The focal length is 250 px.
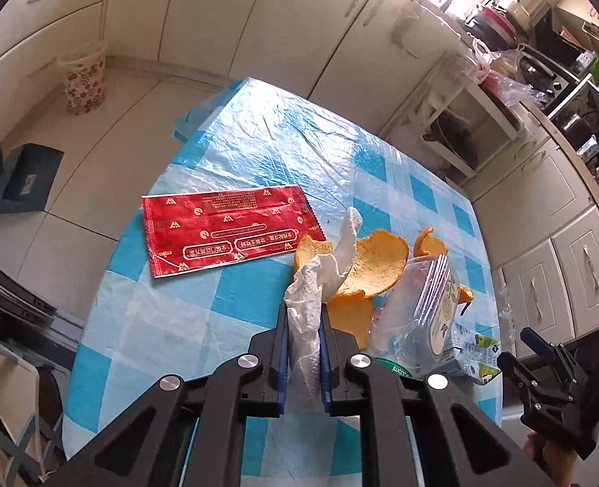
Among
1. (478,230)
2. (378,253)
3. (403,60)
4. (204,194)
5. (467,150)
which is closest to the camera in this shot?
(204,194)

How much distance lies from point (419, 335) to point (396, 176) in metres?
0.260

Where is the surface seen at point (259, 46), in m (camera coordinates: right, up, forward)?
(-0.159, 0.778, 0.776)

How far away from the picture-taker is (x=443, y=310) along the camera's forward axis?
169mm

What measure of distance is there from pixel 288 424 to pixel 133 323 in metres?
0.125

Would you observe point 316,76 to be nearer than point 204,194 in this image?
No

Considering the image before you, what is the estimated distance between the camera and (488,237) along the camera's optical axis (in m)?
0.768

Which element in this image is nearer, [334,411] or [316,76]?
[334,411]

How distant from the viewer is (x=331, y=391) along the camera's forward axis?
64 mm

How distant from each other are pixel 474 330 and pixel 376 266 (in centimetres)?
20.5

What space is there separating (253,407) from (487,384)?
13.89 inches

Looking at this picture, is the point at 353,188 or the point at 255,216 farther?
the point at 353,188

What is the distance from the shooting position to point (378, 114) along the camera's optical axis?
97.8 centimetres

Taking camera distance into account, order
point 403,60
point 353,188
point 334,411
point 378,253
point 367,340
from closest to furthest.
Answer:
1. point 334,411
2. point 367,340
3. point 378,253
4. point 353,188
5. point 403,60

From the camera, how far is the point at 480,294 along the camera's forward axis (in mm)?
315

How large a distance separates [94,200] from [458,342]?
83.0 centimetres

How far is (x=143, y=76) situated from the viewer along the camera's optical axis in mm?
821

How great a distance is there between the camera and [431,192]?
0.379m

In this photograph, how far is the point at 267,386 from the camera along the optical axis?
0.067m

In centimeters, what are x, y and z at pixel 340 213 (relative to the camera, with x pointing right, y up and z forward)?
(4.2, 3.1, 26.1)

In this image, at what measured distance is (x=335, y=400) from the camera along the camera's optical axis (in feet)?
0.198

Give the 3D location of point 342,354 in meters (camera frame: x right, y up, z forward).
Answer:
(0.015, -0.038, 0.080)

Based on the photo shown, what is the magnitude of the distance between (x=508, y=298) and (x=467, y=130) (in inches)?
28.02
